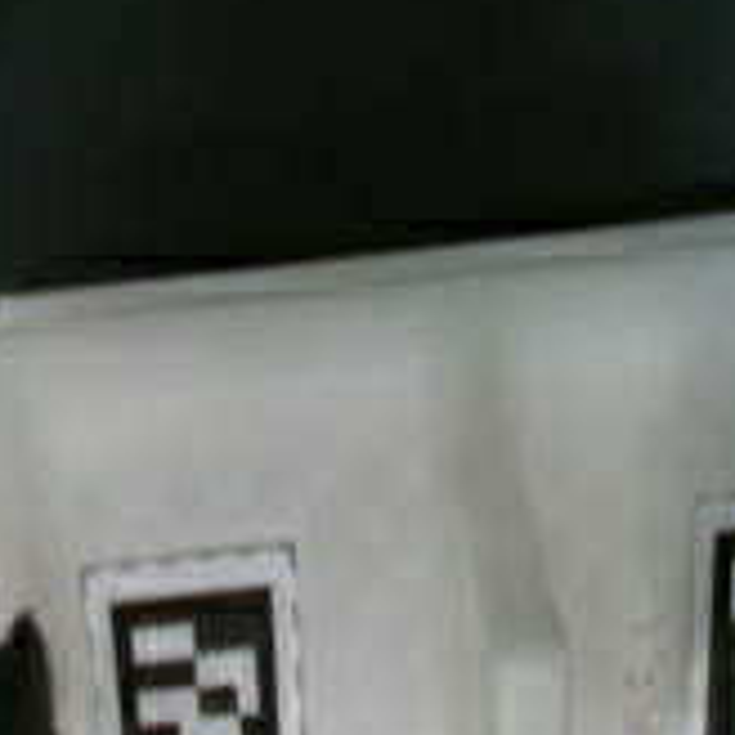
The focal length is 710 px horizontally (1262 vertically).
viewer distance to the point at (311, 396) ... 8 cm
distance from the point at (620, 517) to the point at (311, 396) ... 4 cm
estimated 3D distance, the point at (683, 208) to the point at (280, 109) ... 5 cm
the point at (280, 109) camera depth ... 9 cm
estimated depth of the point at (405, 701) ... 9 cm
